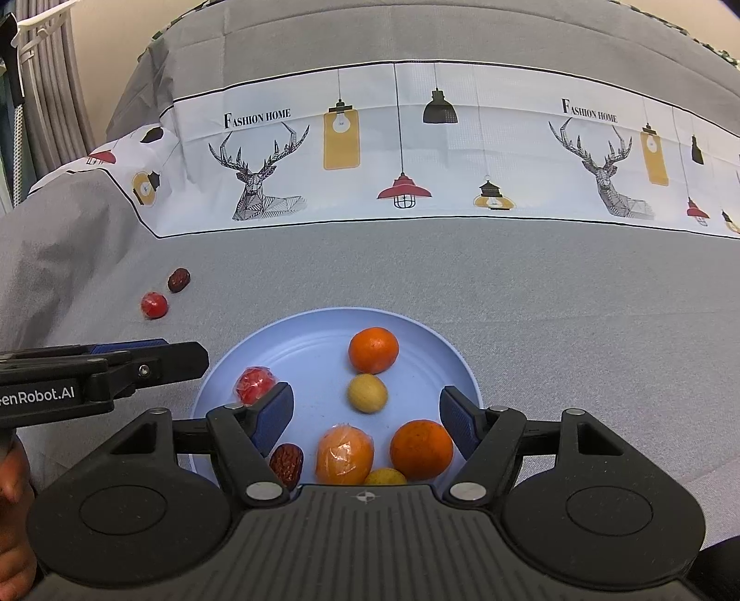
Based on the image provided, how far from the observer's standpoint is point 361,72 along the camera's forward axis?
1.646 feet

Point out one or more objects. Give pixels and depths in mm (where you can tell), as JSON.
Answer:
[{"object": "small yellow fruit", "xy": [366, 393], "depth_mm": 233}, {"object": "light blue plate", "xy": [430, 379], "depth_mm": 254}, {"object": "wrapped red fruit", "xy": [255, 384], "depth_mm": 238}, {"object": "red date", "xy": [287, 463], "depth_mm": 195}, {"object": "wrapped orange fruit", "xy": [345, 456], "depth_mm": 185}, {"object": "white printed band", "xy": [416, 148]}]

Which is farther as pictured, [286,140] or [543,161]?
[286,140]

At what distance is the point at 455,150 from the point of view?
51.6 centimetres

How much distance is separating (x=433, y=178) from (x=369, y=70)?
0.230 metres

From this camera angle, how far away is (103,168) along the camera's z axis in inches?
16.20

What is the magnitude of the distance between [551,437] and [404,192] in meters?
0.481

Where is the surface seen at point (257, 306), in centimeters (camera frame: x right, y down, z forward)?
(-11.6, -0.3, 35.4)

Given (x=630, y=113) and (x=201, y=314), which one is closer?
(x=201, y=314)

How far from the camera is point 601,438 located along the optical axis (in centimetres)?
7.0

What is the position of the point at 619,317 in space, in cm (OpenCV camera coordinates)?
(26.1, 0.8, 29.0)

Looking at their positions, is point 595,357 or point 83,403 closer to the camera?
point 83,403

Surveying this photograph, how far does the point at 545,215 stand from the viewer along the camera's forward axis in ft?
1.517

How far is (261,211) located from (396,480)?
47.1cm

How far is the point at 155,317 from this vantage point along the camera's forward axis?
344 mm

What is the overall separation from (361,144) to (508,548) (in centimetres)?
58.4

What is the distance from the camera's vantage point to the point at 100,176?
0.391 metres

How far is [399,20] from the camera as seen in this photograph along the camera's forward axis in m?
0.457
